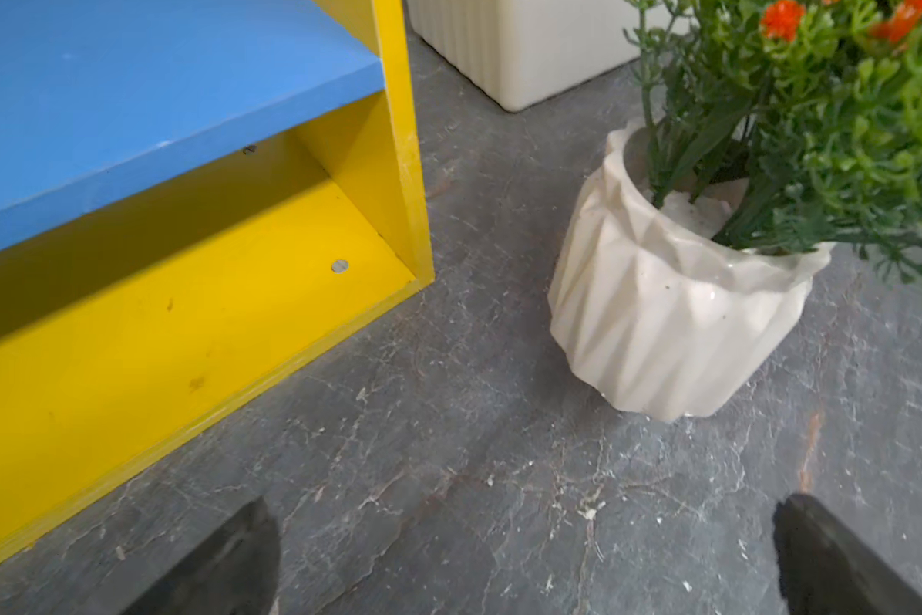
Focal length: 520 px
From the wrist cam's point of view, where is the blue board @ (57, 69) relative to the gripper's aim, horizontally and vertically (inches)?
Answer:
6.7 left and 2.2 up
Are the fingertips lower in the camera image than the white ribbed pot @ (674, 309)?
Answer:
yes
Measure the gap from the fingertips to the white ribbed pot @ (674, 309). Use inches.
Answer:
3.7
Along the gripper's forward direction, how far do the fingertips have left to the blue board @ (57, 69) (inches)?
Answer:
5.2
